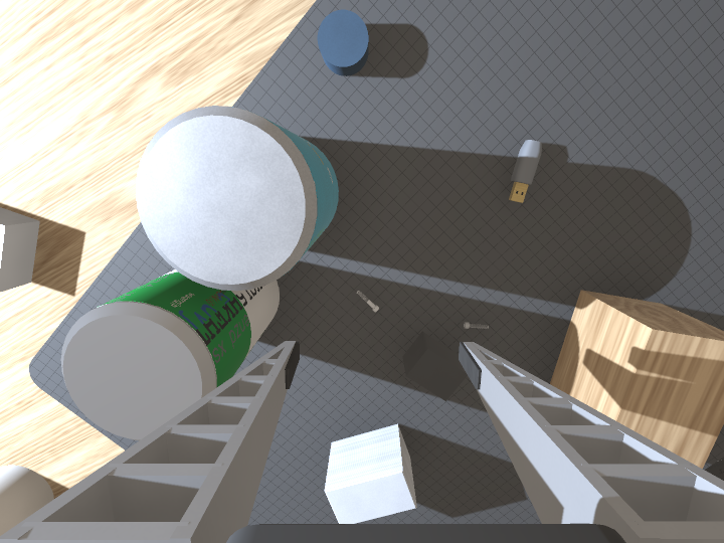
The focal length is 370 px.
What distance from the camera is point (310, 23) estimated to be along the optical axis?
0.752 feet

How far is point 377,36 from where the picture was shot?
0.755ft

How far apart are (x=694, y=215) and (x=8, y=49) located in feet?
1.509

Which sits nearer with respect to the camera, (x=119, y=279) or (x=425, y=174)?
(x=425, y=174)

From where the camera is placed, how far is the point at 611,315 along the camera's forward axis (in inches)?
9.10

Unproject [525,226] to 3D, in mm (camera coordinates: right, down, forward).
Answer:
(112, -31, 257)

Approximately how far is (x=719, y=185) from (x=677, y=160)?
0.034m

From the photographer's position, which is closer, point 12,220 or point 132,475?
point 132,475

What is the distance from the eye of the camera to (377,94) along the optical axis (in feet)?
0.781

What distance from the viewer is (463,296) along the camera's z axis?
27.0cm

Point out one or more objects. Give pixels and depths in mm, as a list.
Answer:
- plug (525, 169): 235 mm
- bolt (368, 301): 269 mm
- cylinder (343, 42): 213 mm
- block (370, 476): 255 mm
- can (233, 196): 147 mm

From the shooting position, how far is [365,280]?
0.269 m

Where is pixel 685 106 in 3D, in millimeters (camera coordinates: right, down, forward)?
(203, -104, 235)

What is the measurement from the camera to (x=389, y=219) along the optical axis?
25.8cm

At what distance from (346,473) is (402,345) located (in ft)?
0.321

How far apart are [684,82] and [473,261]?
0.167 metres

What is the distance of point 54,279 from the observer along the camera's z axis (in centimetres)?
27.6

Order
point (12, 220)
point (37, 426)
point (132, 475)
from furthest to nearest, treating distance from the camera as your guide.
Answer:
1. point (37, 426)
2. point (12, 220)
3. point (132, 475)
